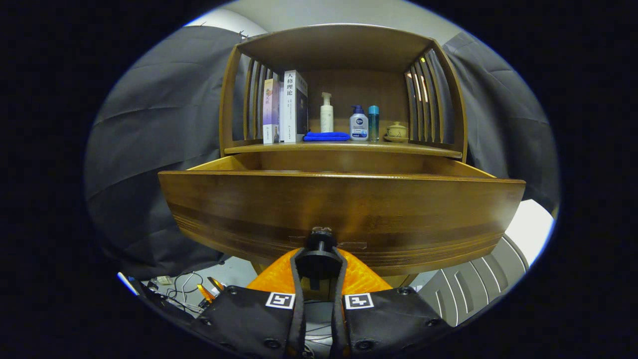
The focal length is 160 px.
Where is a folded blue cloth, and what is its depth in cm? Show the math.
Pixel: (326, 135)
Edges: (303, 136), (350, 136)
Span in the image = 350 - 303 = 47 px
Real span ≈ 13.8 cm
Depth = focal length * real span / span in the image = 160 * 13.8 / 47 = 47.0 cm
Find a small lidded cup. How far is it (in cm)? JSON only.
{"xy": [397, 131], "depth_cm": 48.0}
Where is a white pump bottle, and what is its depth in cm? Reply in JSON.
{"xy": [326, 112], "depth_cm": 49.1}
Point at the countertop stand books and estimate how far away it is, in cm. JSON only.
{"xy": [286, 106], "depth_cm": 41.1}
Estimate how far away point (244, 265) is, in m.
0.876
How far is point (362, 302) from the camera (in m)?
0.061
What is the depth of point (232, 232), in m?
0.167
